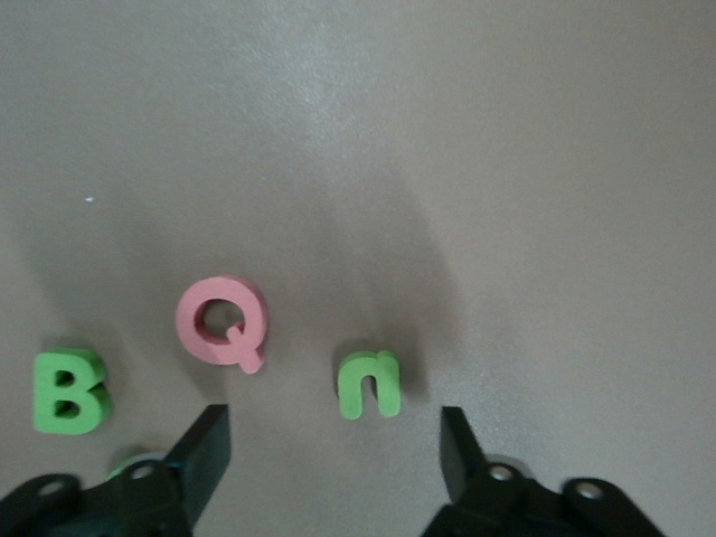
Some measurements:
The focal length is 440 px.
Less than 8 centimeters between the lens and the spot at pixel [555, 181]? No.
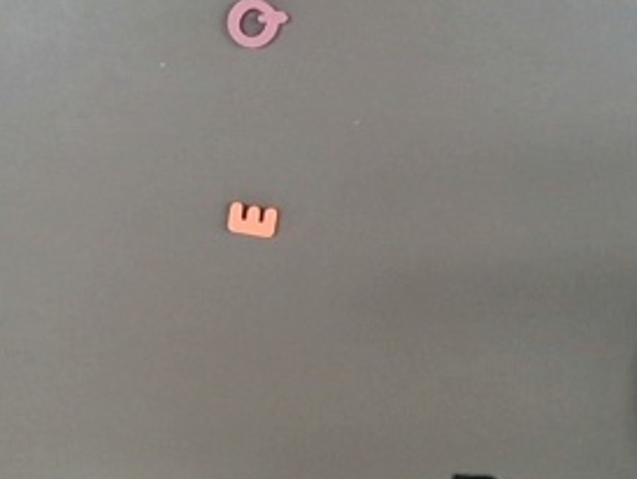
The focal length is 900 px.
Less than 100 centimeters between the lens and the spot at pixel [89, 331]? Yes.
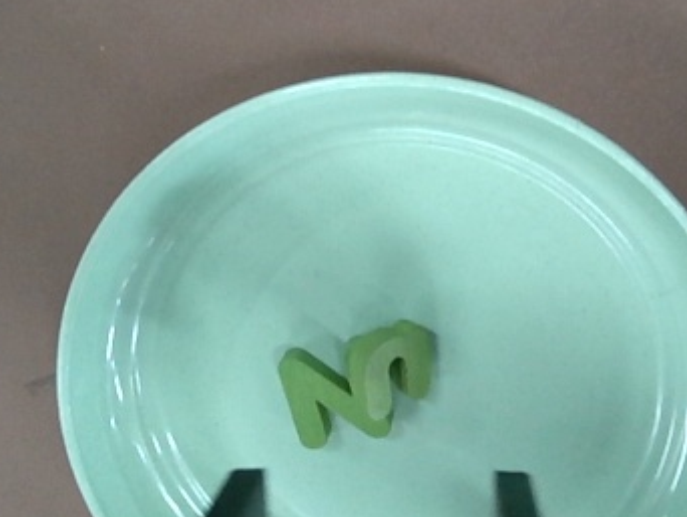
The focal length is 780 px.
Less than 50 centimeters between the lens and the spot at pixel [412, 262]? Yes.
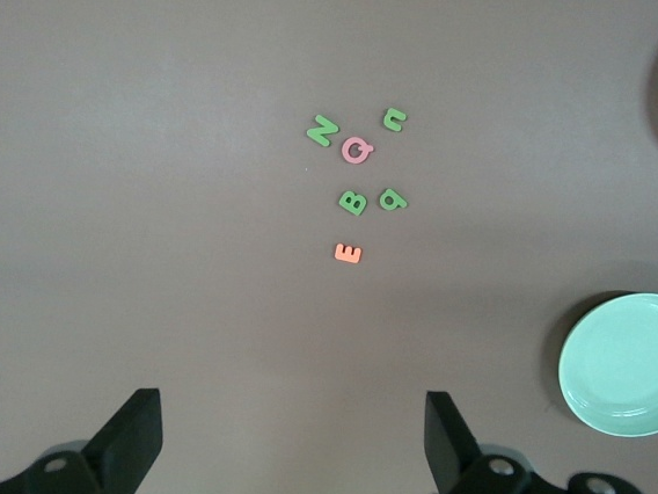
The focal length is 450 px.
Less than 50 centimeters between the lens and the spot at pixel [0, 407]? No.
